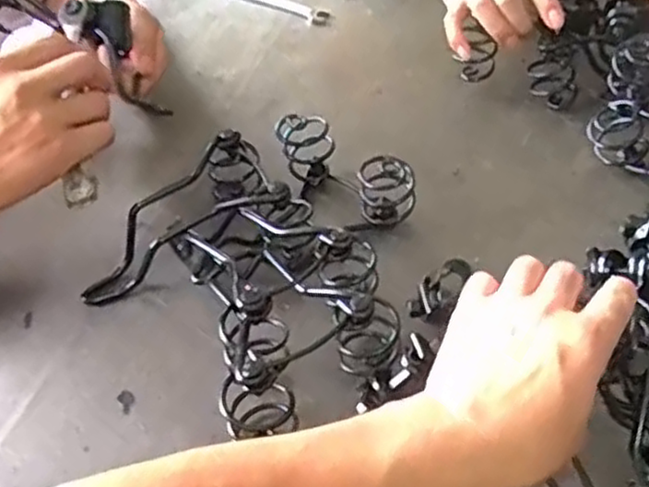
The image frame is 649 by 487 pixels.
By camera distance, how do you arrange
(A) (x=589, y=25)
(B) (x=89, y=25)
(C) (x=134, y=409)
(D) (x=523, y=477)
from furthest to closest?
(A) (x=589, y=25) > (B) (x=89, y=25) > (C) (x=134, y=409) > (D) (x=523, y=477)

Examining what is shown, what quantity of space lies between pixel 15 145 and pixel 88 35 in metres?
0.125

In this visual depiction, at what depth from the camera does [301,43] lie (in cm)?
81.3

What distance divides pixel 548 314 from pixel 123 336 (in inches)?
12.74

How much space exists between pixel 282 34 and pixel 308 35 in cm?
3.0

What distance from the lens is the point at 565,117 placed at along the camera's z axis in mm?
679

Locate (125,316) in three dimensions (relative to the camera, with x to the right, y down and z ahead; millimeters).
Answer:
(-150, 56, 548)

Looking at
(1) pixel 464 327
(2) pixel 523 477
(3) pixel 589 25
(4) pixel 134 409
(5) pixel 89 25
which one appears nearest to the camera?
(2) pixel 523 477

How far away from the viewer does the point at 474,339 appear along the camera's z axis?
0.351m

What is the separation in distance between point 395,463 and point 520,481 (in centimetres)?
7.1

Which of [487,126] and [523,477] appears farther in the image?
[487,126]

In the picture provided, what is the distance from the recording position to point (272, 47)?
2.650ft

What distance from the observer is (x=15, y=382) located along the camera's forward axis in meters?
0.517

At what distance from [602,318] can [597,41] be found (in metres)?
0.418

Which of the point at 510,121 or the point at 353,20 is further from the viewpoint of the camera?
the point at 353,20

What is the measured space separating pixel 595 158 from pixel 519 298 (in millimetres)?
320

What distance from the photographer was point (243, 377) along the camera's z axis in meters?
0.427

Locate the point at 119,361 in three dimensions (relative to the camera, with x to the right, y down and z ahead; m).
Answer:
(-0.147, 0.084, 0.519)

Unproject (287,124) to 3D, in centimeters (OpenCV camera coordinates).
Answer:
(-3.1, -10.0, 60.5)

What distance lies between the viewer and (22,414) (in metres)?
0.497

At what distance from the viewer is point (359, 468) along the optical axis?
286 mm

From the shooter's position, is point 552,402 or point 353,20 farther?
point 353,20

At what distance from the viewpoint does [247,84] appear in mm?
754
